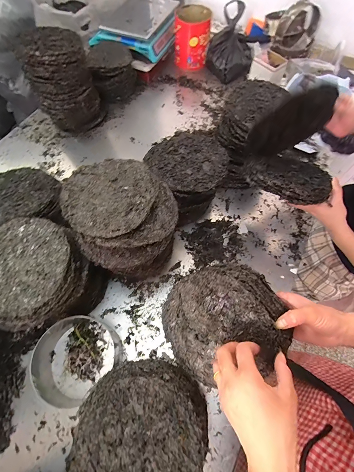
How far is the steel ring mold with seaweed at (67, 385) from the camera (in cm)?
55.9
